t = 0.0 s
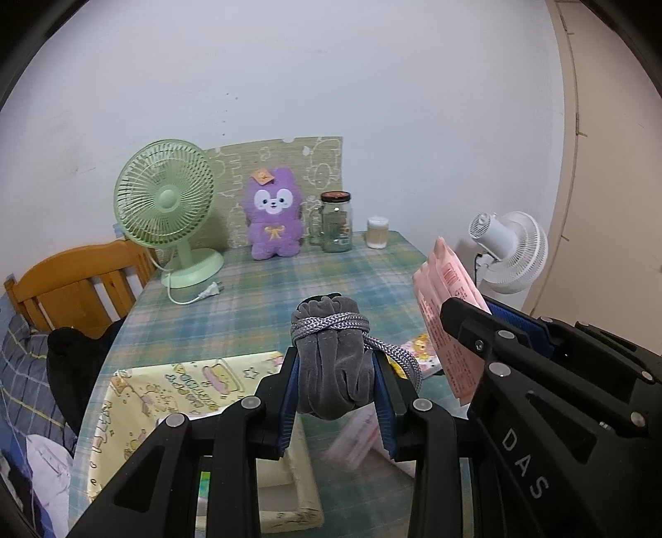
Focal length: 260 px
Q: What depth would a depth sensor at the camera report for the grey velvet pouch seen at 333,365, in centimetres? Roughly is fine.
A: Approx. 10cm.
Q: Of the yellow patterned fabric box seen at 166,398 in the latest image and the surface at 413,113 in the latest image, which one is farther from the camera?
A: The surface at 413,113 in the latest image.
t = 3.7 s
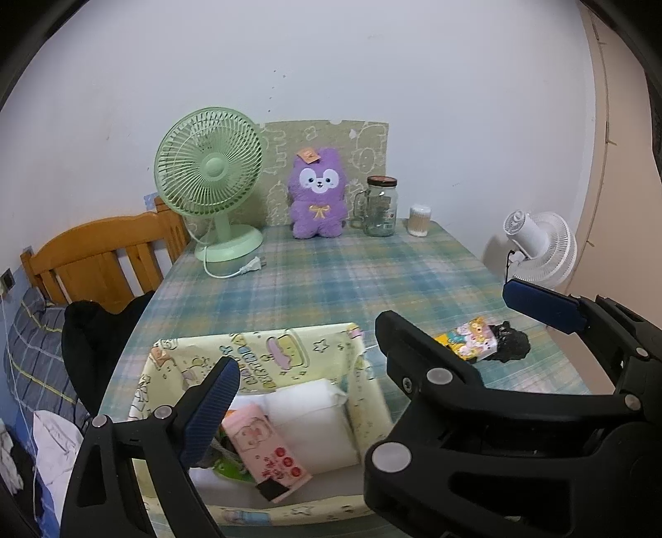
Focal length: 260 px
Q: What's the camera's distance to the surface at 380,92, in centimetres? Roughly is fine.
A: Approx. 49cm.
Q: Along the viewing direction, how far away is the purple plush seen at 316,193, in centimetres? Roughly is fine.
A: Approx. 55cm.
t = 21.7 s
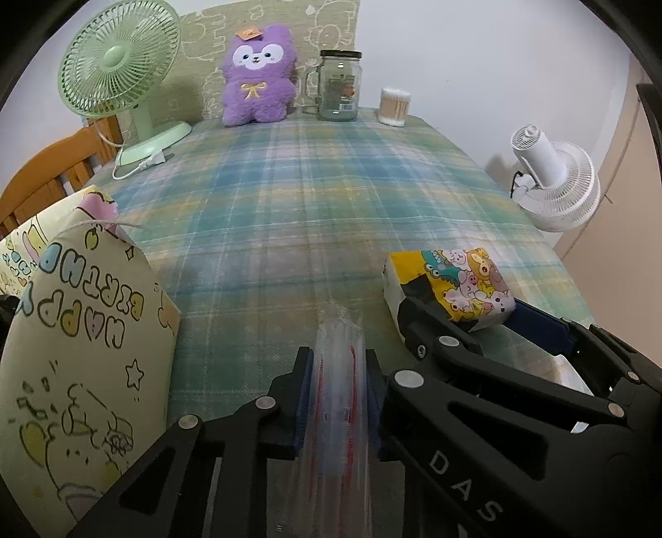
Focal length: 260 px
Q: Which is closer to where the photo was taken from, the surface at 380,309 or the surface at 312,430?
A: The surface at 312,430.
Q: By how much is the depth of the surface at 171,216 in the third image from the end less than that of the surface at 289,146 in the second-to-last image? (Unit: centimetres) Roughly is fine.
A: 16cm.
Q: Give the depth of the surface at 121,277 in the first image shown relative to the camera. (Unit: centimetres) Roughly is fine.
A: Approx. 58cm.
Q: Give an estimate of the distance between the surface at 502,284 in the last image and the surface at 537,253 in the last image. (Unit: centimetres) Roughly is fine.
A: Approx. 13cm.
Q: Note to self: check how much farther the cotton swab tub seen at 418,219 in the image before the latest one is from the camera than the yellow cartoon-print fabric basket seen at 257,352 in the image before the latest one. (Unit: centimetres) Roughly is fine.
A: Approx. 38cm.
